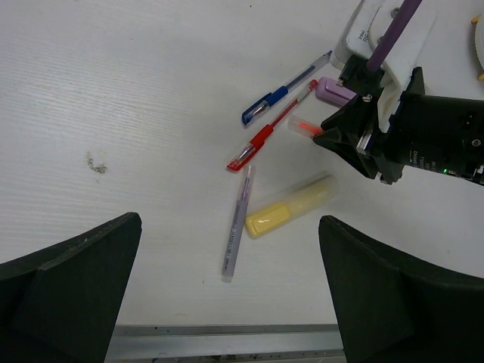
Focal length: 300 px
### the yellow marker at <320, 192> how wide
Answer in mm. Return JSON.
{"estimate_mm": 27}

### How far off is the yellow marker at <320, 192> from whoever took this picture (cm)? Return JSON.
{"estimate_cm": 33.3}

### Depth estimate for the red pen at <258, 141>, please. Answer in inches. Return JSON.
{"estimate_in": 12.2}

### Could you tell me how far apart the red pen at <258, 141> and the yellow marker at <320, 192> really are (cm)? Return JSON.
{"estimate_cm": 9.2}

